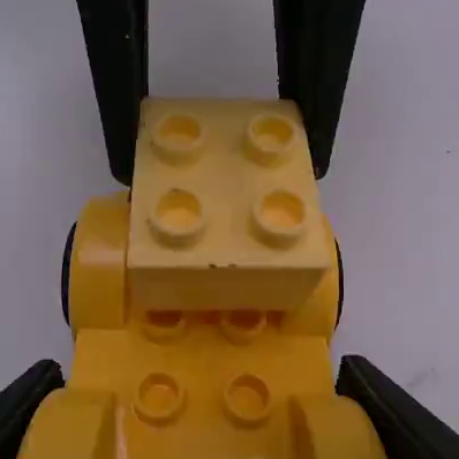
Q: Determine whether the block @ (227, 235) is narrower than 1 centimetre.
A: no
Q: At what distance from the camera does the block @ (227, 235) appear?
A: 7.7 centimetres
